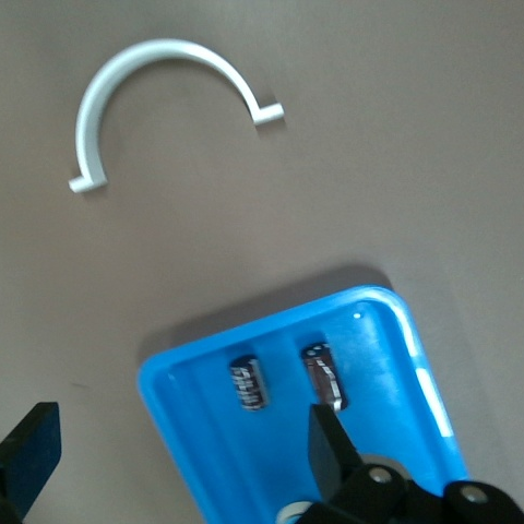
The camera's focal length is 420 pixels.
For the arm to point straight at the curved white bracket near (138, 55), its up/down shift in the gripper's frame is 220 mm up.
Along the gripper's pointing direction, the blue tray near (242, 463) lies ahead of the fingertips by 279 mm.
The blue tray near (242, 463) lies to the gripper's right.
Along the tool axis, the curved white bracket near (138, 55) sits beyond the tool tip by 203 mm.
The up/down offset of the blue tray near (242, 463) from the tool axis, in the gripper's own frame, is 177 mm down.
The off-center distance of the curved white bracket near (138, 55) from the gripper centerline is 50 mm to the left.
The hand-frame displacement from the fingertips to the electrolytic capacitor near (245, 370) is 42 mm to the right, 56 mm down and 230 mm forward.
